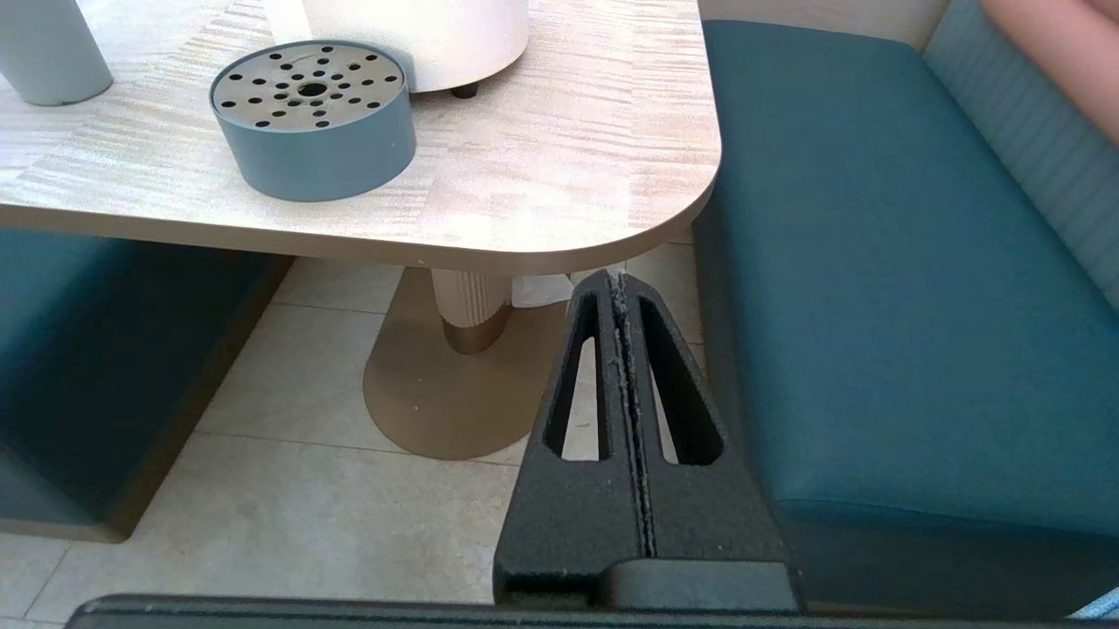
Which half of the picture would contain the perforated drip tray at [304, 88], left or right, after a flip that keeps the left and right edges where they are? left
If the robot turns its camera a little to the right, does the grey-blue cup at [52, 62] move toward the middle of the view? no
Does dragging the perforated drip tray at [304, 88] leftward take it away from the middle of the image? yes
